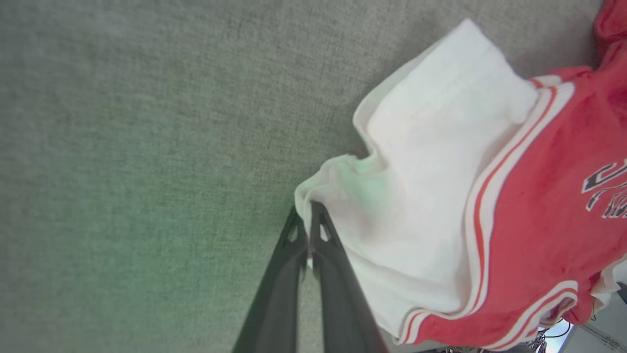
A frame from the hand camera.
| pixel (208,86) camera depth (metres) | 0.07 |
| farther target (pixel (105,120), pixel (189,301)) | pixel (189,301) |
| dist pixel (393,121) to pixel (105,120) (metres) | 0.09 |
